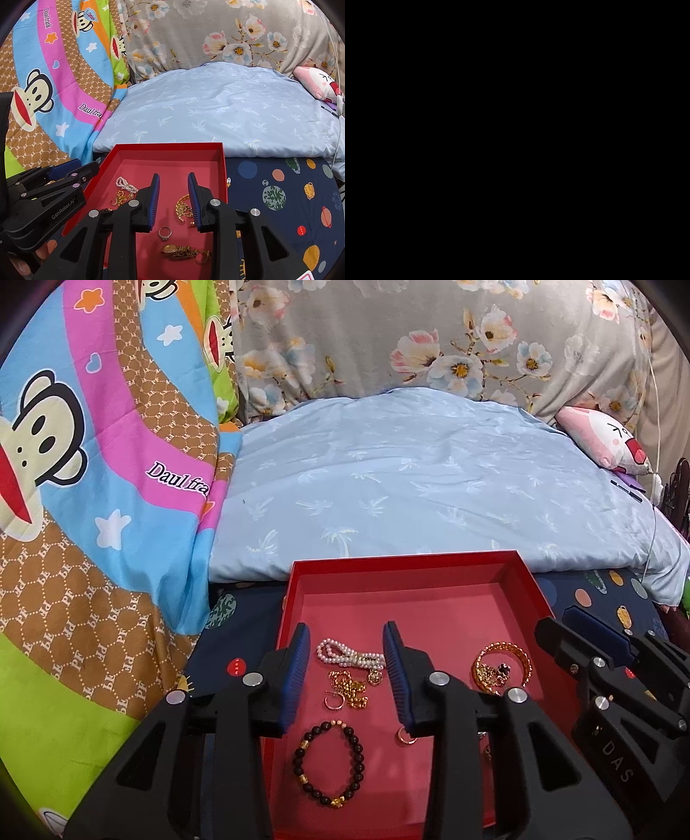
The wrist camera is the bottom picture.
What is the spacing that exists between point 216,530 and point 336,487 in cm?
18.4

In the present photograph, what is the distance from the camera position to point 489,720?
2.38 inches

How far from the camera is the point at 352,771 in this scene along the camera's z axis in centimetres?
15.0

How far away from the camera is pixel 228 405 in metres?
0.62

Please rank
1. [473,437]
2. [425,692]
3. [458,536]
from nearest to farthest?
[425,692]
[458,536]
[473,437]

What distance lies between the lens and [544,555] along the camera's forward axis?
259 millimetres

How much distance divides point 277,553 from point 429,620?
174 millimetres

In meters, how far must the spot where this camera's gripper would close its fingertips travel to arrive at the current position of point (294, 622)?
0.12

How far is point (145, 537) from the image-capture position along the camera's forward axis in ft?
0.83

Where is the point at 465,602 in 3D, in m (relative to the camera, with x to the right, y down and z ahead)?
(0.128, 0.046, 0.259)

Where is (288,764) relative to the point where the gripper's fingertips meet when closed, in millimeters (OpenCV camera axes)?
(-43, 121, 24)

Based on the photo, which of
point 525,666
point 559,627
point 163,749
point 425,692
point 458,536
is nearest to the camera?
point 163,749

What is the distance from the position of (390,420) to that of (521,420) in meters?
0.55

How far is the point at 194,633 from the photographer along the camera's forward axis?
0.857 feet

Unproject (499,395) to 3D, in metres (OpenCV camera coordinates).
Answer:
(0.599, -0.638, 0.748)

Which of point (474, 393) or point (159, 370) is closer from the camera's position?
point (159, 370)

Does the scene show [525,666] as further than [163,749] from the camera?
Yes

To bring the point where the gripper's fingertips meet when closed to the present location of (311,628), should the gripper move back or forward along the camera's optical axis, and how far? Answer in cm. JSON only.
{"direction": "forward", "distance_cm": 12.2}

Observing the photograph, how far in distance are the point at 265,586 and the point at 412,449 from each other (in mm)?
395

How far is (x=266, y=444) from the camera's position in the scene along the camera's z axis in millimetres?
563

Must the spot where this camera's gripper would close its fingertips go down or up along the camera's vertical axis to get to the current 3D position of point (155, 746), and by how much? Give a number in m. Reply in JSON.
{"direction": "down", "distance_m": 0.017}

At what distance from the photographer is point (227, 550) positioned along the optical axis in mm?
295

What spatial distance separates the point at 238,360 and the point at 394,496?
72.3 cm

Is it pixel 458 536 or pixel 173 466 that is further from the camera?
pixel 173 466

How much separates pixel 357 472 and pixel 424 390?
2.142ft

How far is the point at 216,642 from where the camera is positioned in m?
0.25

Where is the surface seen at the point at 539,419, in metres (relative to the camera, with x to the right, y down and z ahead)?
(0.780, -0.570, 0.737)
